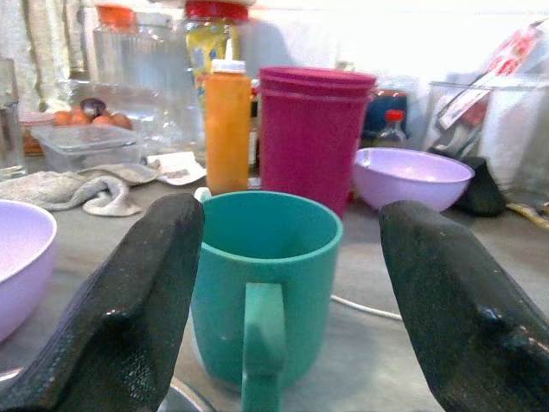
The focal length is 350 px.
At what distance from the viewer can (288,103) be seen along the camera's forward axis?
11.29 inches

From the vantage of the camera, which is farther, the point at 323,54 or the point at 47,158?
the point at 323,54

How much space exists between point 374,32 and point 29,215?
533mm

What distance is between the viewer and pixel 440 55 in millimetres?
514

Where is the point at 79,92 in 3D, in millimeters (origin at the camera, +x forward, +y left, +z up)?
(640, 361, 211)

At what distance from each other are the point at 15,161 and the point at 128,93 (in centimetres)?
22.5

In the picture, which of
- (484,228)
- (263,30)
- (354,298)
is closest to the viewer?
(354,298)

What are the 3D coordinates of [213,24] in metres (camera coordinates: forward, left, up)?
(0.539, 0.096, 0.283)

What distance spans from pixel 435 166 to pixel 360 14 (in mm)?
289

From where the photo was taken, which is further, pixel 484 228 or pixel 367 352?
pixel 484 228

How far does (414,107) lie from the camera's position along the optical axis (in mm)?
486

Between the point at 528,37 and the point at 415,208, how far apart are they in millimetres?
526

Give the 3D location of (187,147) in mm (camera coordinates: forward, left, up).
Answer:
(620, 156, 104)

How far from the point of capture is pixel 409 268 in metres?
0.08

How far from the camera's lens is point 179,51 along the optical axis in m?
0.62

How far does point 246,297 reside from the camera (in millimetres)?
137

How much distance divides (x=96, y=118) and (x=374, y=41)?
476mm

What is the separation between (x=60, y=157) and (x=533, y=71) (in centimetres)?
62.0

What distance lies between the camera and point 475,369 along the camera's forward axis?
0.06 metres

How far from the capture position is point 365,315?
0.833 ft

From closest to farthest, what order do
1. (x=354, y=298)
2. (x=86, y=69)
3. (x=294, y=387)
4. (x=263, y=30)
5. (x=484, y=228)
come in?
1. (x=294, y=387)
2. (x=354, y=298)
3. (x=484, y=228)
4. (x=263, y=30)
5. (x=86, y=69)

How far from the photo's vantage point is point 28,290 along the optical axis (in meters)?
0.18

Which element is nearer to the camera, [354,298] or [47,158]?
[354,298]
